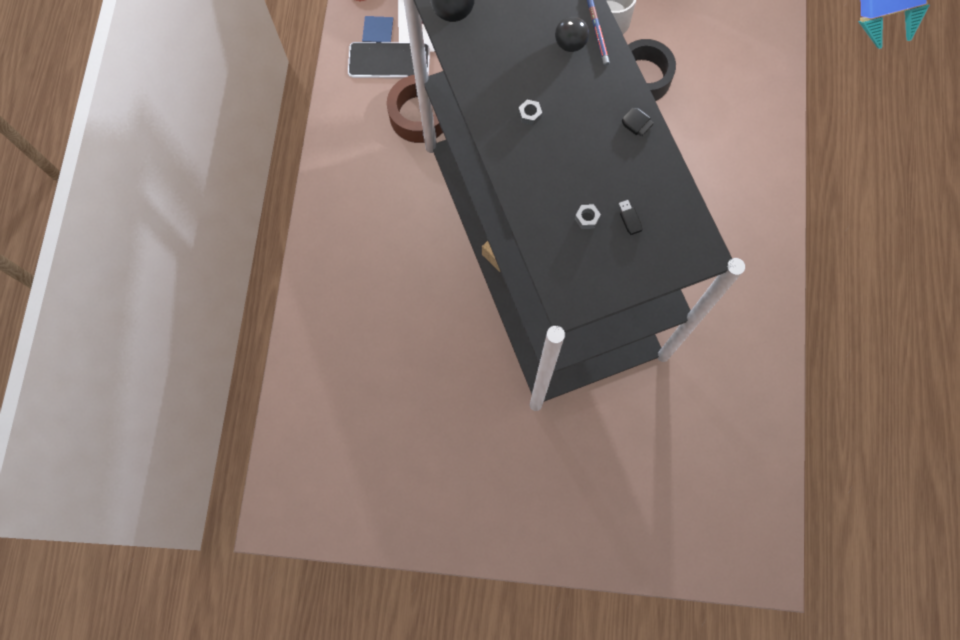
**Question:** Tell me how far into the scene the phone near 382,60 sits, measured from the camera.
A: 0.91 meters
B: 1.66 meters
**Answer:** B: 1.66 meters

**Question:** How far back from the lens is pixel 409,86?
A: 0.86 meters
B: 2.99 meters
C: 1.60 meters
D: 5.59 meters
**Answer:** C: 1.60 meters

**Question:** Roughly how far is the ball near 572,34 from the nut near 587,210 in the actual scene?
A: 0.22 meters
B: 0.12 meters
**Answer:** A: 0.22 meters

**Question:** what's the gap in depth from the nut near 587,210 to the tile near 377,29
A: 1.03 meters
B: 0.60 meters
**Answer:** B: 0.60 meters

**Question:** How far away does pixel 324,511 sit from the point where this was shot?
A: 1.44 meters
B: 0.85 meters
**Answer:** A: 1.44 meters

**Question:** I need to know which of pixel 535,133 and pixel 376,54 is farther from the camera.
A: pixel 376,54
B: pixel 535,133
**Answer:** A: pixel 376,54

**Question:** Checking: how far is the ball near 572,34 from my camera right now?
A: 2.21 meters
B: 1.10 meters
C: 0.55 meters
**Answer:** B: 1.10 meters

